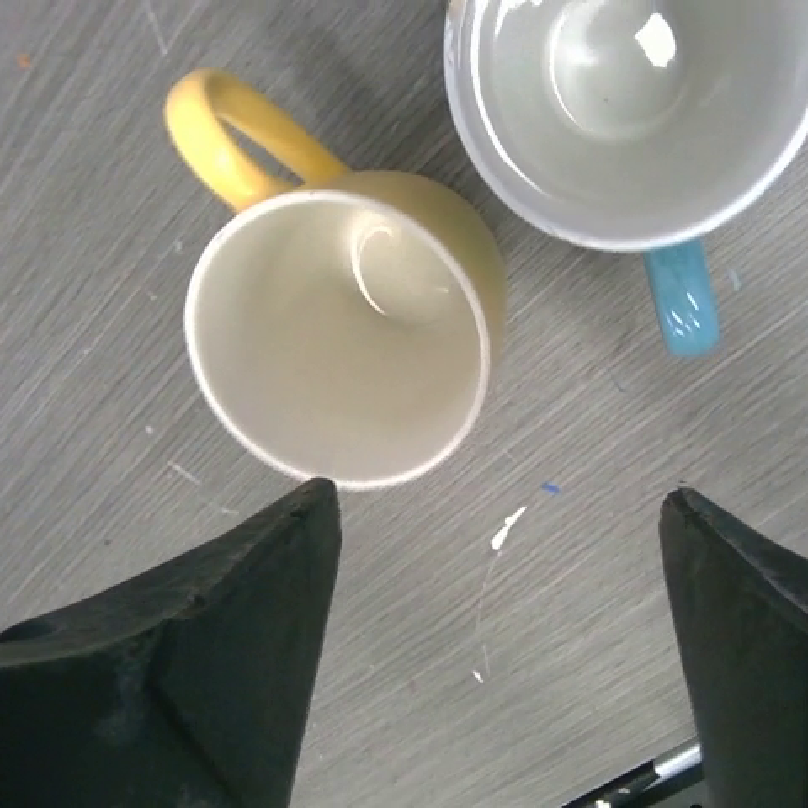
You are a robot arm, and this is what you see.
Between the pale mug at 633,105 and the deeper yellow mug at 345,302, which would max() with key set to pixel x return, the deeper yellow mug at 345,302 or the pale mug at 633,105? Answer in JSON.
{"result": "the pale mug"}
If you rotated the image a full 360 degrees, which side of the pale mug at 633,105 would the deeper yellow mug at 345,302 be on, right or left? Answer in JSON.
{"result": "left"}
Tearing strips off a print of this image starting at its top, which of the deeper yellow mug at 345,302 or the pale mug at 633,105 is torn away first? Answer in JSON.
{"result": "the pale mug"}
